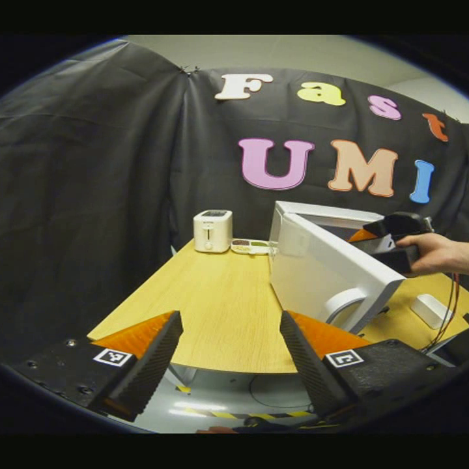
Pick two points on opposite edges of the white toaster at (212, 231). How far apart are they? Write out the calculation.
Physical span ~ 13.5 cm
Endpoints: (193, 231), (232, 231)
Span in pixels = 232 - 193 = 39 px
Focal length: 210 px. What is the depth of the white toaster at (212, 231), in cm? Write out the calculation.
Depth = focal length * physical span / span in pixels = 210 * 13.5 / 39 = 72.7 cm
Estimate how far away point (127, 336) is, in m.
0.094
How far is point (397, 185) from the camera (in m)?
0.720
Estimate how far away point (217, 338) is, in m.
0.332
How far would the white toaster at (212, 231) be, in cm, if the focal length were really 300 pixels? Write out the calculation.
Depth = focal length * physical span / span in pixels = 300 * 13.5 / 39 = 103.8 cm
